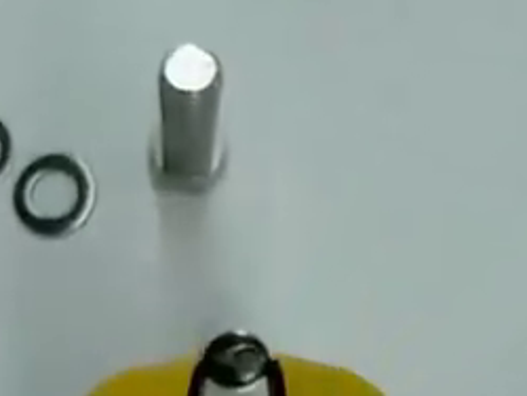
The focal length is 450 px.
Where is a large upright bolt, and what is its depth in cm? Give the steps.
Location: (190, 112)
Edges: (161, 114), (220, 114)
Apparent size = 220 - 161 = 59 px
Real size ≈ 1.9 cm
Distance = focal length * real size / apparent size = 450 * 1.9 / 59 = 14.5 cm
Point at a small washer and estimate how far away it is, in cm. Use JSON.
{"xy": [237, 363], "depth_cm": 12.6}
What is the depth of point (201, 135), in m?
0.153
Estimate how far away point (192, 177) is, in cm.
17.7
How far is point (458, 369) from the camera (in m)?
0.160
